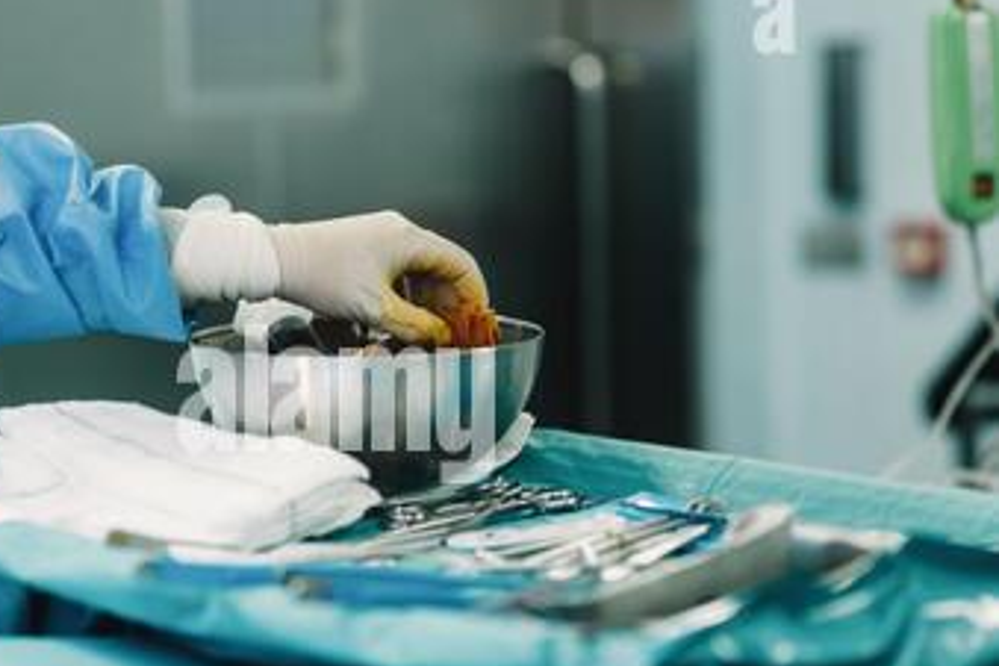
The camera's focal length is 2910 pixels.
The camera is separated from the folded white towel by 1.38 meters.
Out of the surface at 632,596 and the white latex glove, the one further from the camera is the white latex glove.
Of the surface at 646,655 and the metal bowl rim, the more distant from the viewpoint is the metal bowl rim.
